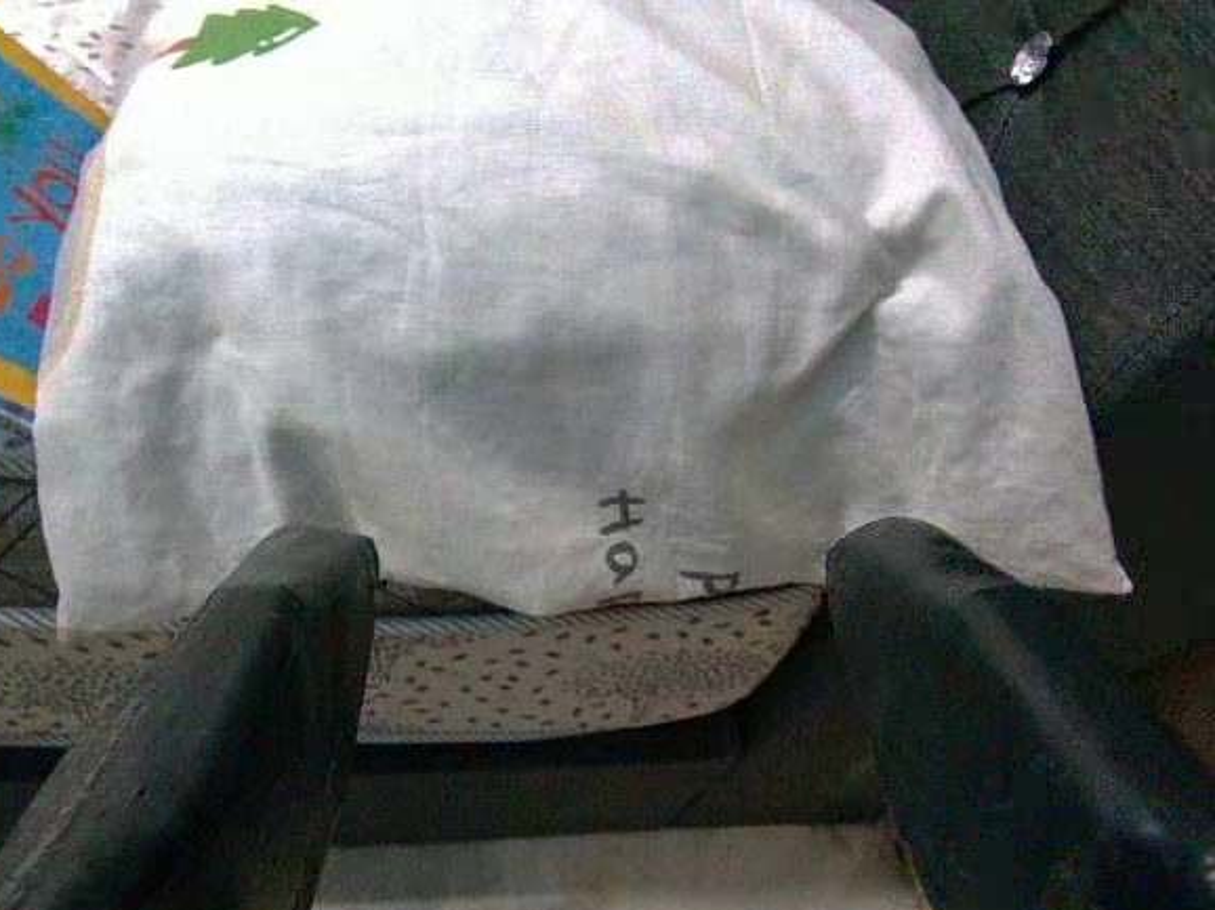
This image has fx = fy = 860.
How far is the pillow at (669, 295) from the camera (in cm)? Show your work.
True span ≈ 31.8 cm
Endpoints: (52, 320), (1041, 281)
Apparent span = sqrt((1041 - 52)^2 + (320 - 281)^2) = 990 px
Depth = focal length * true span / apparent span = 860 * 31.8 / 990 = 27.6 cm
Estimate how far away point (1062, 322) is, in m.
0.28
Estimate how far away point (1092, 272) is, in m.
0.29
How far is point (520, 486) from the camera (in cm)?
28.8
